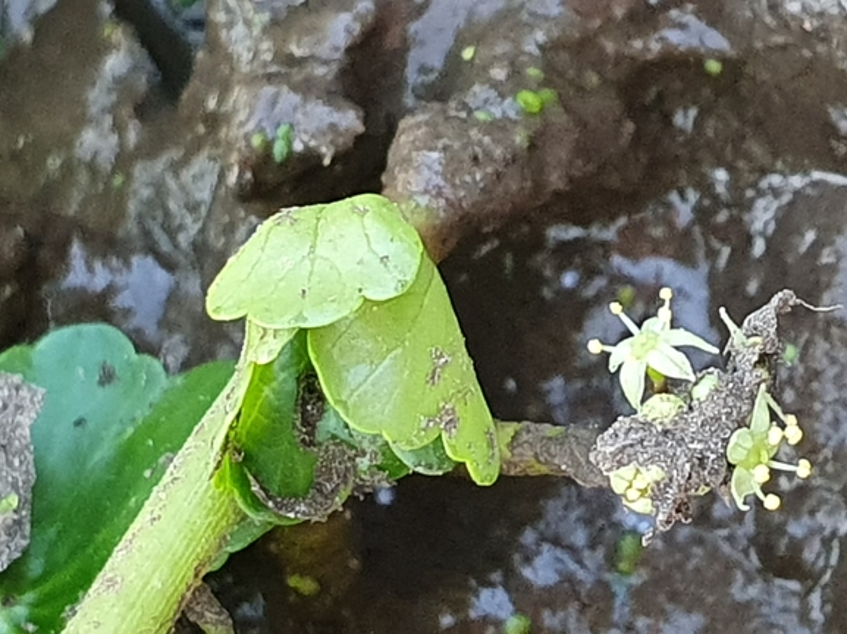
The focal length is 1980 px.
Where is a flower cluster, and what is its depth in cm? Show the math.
Pixel: (668, 405)
Edge pixels: (609, 305), (780, 505)
Size in pixels = √((780 - 609)² + (505 - 305)²) = 263 px
Physical size ≈ 1.1 cm
Depth = focal length × physical size / size in pixels = 1980 × 1.1 / 263 = 8.3 cm
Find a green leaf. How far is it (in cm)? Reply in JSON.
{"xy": [408, 374], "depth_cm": 7.7}
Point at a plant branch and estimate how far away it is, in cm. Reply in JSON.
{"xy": [549, 451], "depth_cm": 8.5}
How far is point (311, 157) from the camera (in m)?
0.09
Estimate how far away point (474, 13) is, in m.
0.10
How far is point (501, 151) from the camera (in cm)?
9.2
